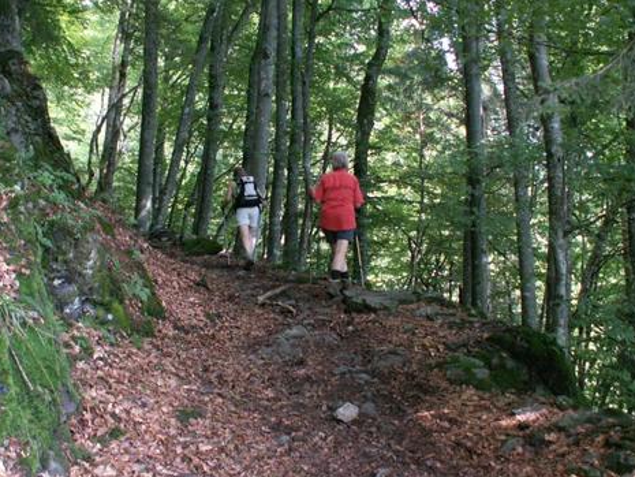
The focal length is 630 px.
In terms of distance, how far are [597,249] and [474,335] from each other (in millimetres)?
5844

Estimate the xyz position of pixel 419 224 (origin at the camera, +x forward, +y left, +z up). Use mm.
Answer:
(14758, -2356, 323)

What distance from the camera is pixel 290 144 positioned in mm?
13191

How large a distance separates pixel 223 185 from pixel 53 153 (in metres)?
20.0

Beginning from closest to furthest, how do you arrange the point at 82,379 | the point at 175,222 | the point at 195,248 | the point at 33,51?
the point at 82,379
the point at 33,51
the point at 195,248
the point at 175,222

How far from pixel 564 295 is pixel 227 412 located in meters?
3.99

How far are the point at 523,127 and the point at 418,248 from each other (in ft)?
24.8

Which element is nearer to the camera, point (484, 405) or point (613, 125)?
point (484, 405)

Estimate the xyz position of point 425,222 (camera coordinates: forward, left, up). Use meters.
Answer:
(13.54, -2.28, 0.35)

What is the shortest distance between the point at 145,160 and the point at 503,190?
9.35 m

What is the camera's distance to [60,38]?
11.2 meters

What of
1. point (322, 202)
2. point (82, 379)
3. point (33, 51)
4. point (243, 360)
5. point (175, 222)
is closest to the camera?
point (82, 379)

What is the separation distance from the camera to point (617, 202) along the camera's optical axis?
1083cm

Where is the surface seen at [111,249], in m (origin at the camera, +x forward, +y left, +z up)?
(7.42, 2.49, -0.13)

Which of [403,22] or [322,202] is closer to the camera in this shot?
[322,202]

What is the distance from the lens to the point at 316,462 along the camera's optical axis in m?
5.37

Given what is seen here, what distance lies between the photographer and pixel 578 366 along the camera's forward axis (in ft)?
47.5

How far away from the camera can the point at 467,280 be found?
15171 millimetres

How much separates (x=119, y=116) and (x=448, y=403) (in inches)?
554

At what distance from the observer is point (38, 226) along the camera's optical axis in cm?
591

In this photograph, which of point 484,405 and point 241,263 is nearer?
point 484,405

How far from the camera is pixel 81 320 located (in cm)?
600

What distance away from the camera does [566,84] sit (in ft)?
16.9
